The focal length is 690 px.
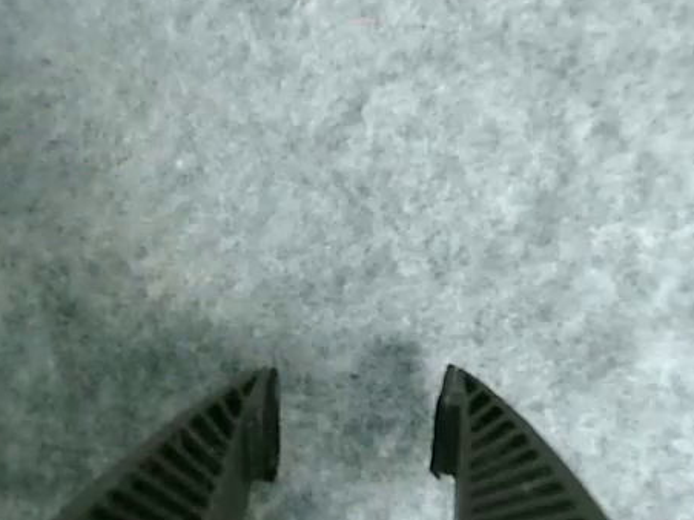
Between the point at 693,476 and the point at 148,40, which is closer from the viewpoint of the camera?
the point at 693,476

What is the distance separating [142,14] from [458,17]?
0.219ft

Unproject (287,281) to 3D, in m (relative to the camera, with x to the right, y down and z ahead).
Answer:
(-0.012, 0.004, 0.136)

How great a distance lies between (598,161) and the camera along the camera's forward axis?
0.448 ft

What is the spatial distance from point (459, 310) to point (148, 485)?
0.067 metres

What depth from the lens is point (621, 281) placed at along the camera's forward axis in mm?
132

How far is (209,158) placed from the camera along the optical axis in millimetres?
141

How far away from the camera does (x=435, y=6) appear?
0.144m

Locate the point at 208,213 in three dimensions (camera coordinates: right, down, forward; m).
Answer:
(-0.028, -0.009, 0.140)

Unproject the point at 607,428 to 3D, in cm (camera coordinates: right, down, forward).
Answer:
(4.7, 3.1, 12.8)

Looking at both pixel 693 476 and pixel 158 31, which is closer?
pixel 693 476

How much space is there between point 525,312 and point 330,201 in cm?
4.3

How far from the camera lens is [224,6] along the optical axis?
147 millimetres

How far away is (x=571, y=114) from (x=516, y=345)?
47mm

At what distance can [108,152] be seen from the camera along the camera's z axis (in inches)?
5.64

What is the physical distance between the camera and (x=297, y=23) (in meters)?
0.145

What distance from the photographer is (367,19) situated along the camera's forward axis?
0.474 feet

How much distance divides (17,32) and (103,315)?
6.5 cm

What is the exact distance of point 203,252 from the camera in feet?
0.454

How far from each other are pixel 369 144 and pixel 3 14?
0.280 feet
